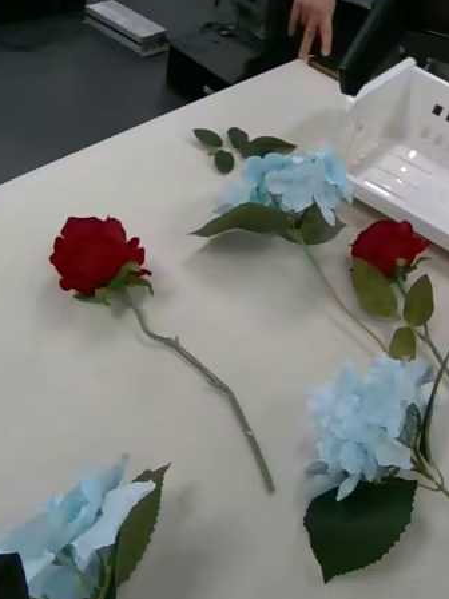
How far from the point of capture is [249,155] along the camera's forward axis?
74.1cm

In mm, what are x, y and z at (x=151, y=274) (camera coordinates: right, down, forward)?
(-72, -25, 531)

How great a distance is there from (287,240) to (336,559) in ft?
1.214

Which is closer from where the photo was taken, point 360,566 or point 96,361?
point 360,566

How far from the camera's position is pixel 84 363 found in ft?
1.540

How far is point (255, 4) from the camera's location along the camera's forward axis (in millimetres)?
1944

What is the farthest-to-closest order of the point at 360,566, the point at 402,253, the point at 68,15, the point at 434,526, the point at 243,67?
the point at 68,15
the point at 243,67
the point at 402,253
the point at 434,526
the point at 360,566

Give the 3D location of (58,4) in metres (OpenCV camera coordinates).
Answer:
(-0.788, -1.403, 2.548)

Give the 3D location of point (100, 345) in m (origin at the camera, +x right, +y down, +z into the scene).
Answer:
(-0.112, 0.042, 0.484)

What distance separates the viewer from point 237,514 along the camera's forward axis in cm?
40.2

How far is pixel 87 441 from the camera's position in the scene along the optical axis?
1.378ft

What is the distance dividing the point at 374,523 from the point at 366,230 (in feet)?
1.094

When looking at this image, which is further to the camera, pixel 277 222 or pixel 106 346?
pixel 277 222

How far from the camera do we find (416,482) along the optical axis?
37.8cm

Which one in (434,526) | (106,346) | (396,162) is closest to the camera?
(434,526)

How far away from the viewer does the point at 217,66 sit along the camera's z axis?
2.207 metres

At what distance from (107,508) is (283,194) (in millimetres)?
363

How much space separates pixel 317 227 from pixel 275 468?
0.286 m

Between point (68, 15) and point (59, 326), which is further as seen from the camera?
point (68, 15)

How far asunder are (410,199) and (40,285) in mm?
523

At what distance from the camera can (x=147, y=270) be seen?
0.523 metres

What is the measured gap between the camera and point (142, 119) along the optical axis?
2170 millimetres
